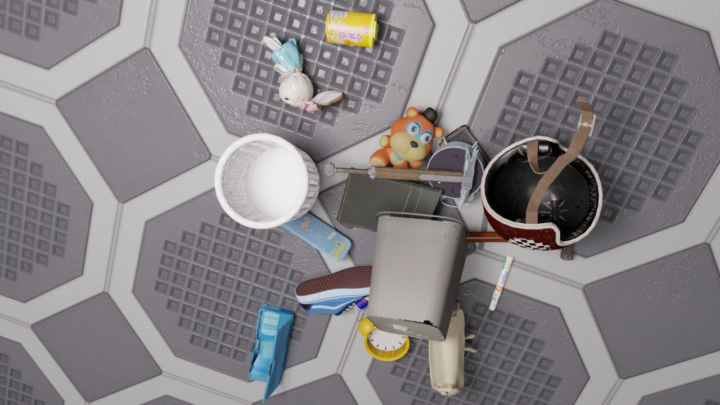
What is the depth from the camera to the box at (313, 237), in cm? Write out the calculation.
Opposite edges: (286, 222), (343, 259)
Actual size across the view ~ 16.1 cm
Size in the image = sqrt((343 - 286)**2 + (259 - 222)**2) = 68 px
Focal length ~ 520 px
Depth = focal length * actual size / size in the image = 520 * 16.1 / 68 = 123.1 cm
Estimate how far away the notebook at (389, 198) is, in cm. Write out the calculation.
Opposite edges: (341, 199), (435, 212)
Actual size across the view ~ 21.6 cm
Size in the image = sqrt((435 - 341)**2 + (212 - 199)**2) = 95 px
Depth = focal length * actual size / size in the image = 520 * 21.6 / 95 = 118.2 cm
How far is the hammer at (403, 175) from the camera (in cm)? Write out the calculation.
Opposite edges: (324, 173), (480, 151)
Actual size across the view ~ 33.3 cm
Size in the image = sqrt((480 - 324)**2 + (173 - 151)**2) = 158 px
Depth = focal length * actual size / size in the image = 520 * 33.3 / 158 = 109.6 cm
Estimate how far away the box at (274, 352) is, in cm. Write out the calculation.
Opposite edges: (281, 308), (263, 402)
Actual size across the view ~ 24.6 cm
Size in the image = sqrt((281 - 263)**2 + (402 - 308)**2) = 96 px
Depth = focal length * actual size / size in the image = 520 * 24.6 / 96 = 133.2 cm
